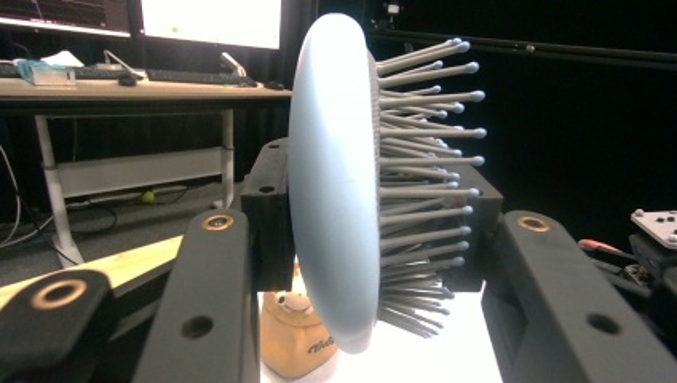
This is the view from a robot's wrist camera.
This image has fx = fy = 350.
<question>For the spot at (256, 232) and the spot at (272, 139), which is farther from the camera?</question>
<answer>The spot at (272, 139)</answer>
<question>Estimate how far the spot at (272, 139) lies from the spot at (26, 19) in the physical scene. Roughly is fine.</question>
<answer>141 cm</answer>
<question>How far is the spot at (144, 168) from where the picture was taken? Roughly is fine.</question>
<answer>161 cm</answer>
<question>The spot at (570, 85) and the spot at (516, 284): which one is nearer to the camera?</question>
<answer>The spot at (516, 284)</answer>
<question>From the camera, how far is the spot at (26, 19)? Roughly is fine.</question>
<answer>119 cm</answer>
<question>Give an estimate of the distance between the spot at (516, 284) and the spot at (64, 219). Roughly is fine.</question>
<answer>176 cm</answer>
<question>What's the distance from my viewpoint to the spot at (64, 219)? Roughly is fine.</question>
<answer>140 cm</answer>
